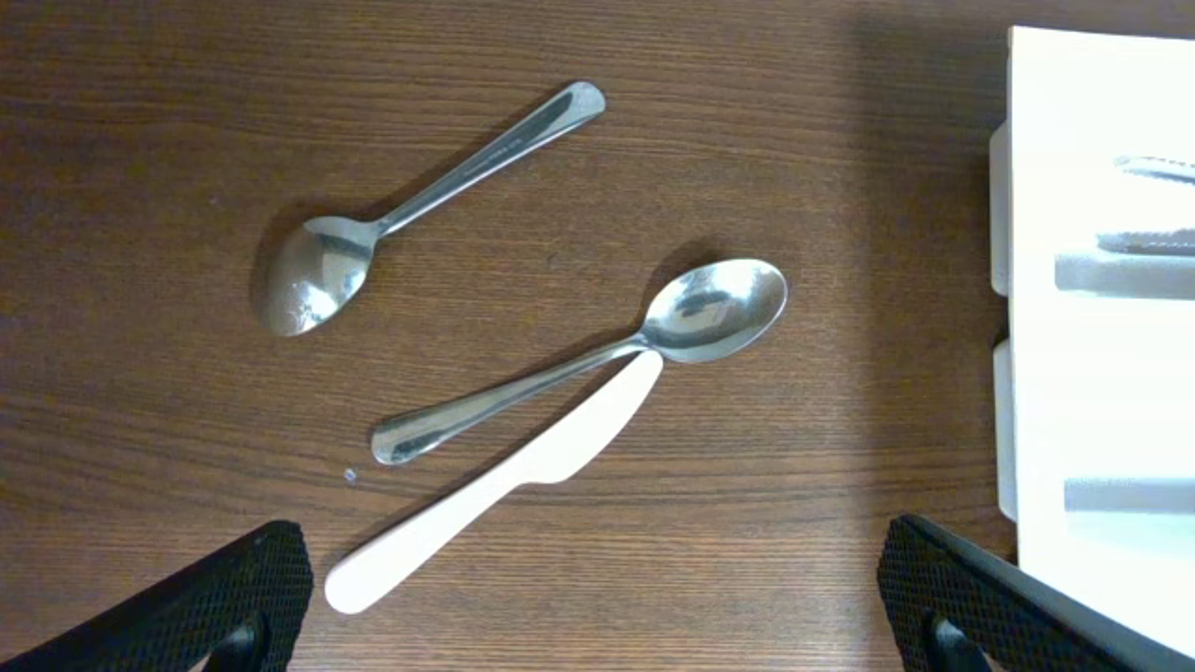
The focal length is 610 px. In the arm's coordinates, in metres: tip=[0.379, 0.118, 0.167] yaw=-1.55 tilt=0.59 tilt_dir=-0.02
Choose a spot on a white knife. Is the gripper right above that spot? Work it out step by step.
White knife: at (376, 568)
Going straight down, the gripper lands at: (583, 468)
Error right in the image ≈ -0.088 m
Error up in the image ≈ -0.043 m
Image right, in the arm's axes = (cos(yaw), sin(yaw)) = (cos(-1.55), sin(-1.55)) = (0.021, -1.000)
Image up, in the arm's axes = (-sin(yaw), cos(yaw)) = (1.000, 0.021)
Move = error right × image right + error up × image up = -0.088 × (0.021, -1.000) + (-0.043) × (1.000, 0.021) = (-0.045, 0.087) m
New position = tip + move = (0.379, 0.118) + (-0.045, 0.087) = (0.334, 0.205) m
Length of the move = √((-0.045)² + 0.087²) = 0.098 m
Lined up (within 0.02 m)? 0.098 ≥ 0.02, so no
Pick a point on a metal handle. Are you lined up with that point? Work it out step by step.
Metal handle: at (574, 105)
Going straight down, the gripper lands at: (583, 468)
Error right in the image ≈ -0.007 m
Error up in the image ≈ 0.168 m
Image right, in the arm's axes = (cos(yaw), sin(yaw)) = (cos(-1.55), sin(-1.55)) = (0.021, -1.000)
Image up, in the arm's axes = (-sin(yaw), cos(yaw)) = (1.000, 0.021)
Move = error right × image right + error up × image up = -0.007 × (0.021, -1.000) + 0.168 × (1.000, 0.021) = (0.168, 0.011) m
New position = tip + move = (0.379, 0.118) + (0.168, 0.011) = (0.547, 0.129) m
Length of the move = √(0.168² + 0.011²) = 0.168 m
Lined up (within 0.02 m)? 0.168 ≥ 0.02, so no
